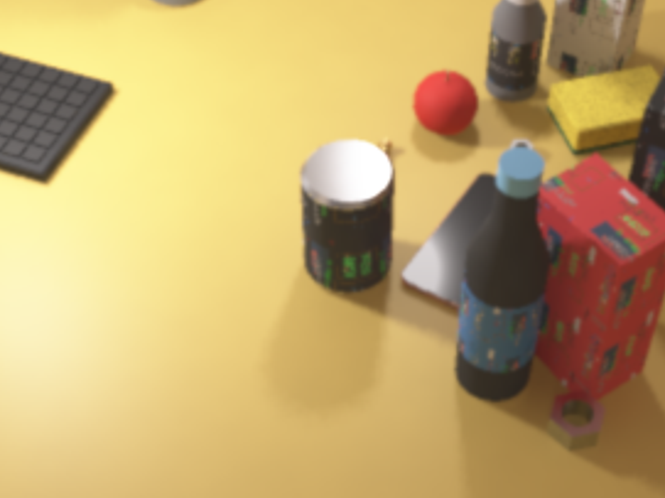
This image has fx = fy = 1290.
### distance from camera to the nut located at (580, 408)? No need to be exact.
around 98 cm

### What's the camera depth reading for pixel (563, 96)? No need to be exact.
around 118 cm

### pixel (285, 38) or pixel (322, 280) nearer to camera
pixel (322, 280)

